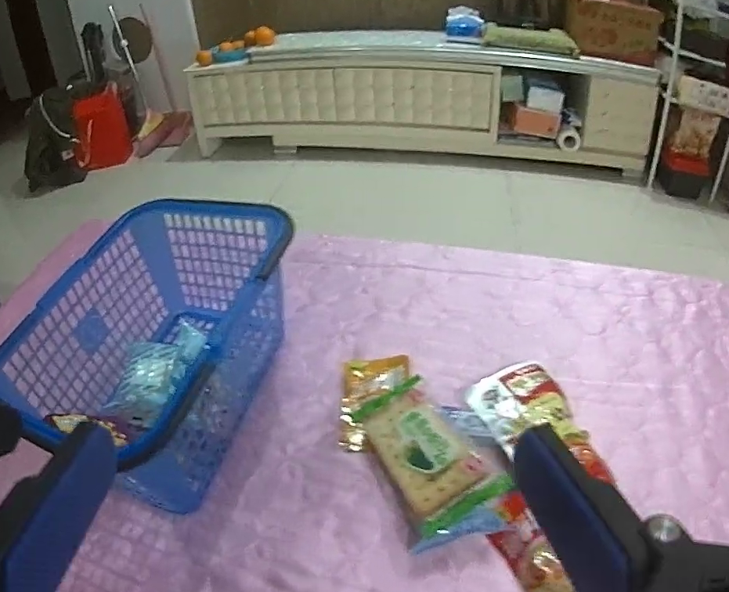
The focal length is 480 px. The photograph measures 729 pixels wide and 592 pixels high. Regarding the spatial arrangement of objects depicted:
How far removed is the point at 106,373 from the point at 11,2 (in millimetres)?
3832

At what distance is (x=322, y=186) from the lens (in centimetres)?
156.7

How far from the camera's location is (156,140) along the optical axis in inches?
76.73

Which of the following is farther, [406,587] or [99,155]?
[99,155]

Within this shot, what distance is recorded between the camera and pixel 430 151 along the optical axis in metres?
1.72

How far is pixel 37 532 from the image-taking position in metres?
0.06

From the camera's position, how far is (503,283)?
517 millimetres

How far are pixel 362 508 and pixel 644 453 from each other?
0.25 meters

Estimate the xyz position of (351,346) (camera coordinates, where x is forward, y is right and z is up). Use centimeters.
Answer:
(45.8, -1.2, -4.8)

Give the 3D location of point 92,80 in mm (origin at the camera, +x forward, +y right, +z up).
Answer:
(1762, -1213, 990)

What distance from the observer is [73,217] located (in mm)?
1556

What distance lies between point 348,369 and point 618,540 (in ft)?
1.20

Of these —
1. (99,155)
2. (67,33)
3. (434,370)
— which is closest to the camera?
(434,370)

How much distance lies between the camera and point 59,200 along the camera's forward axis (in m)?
1.67

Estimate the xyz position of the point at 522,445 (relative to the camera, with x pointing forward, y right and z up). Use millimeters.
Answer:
(104, 38, -35)

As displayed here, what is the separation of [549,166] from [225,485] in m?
1.63

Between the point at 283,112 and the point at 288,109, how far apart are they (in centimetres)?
2.5

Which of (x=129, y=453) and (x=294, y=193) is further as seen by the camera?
(x=294, y=193)

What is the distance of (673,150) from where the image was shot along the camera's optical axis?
1.40 metres

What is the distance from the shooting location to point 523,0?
1.49 metres

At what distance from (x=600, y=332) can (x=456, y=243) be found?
2.897 ft

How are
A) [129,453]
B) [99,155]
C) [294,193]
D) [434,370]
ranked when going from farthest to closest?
[99,155] → [294,193] → [434,370] → [129,453]

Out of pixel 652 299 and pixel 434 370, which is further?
pixel 652 299
